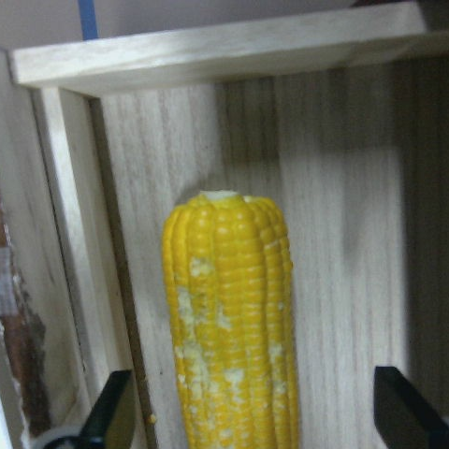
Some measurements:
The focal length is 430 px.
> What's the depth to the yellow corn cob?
15 cm
